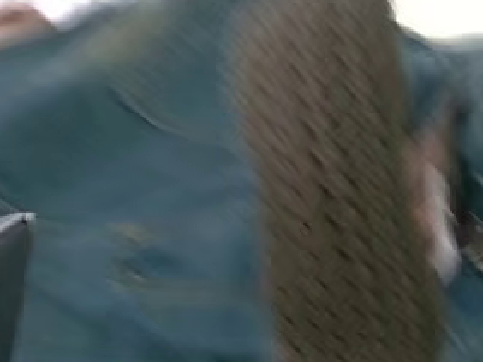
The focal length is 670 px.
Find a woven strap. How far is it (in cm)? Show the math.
Position in the image: (355, 290)
Edges: (269, 288), (428, 264)
Apparent size = √((428 - 269)² + (288 - 264)²) = 161 px
True size ≈ 2.5 cm
Depth = focal length · true size / apparent size = 670 · 2.5 / 161 = 10.4 cm
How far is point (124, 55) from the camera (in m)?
0.36
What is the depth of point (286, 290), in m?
0.11
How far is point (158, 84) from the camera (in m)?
0.35
